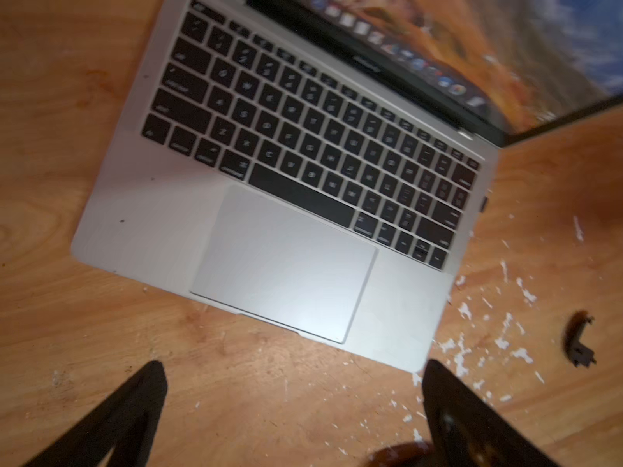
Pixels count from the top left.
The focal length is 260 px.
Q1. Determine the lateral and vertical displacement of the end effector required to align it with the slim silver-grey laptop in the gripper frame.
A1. Right: 2.1 cm, then up: 6.0 cm

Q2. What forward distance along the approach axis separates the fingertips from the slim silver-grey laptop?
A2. Roughly 16.1 cm

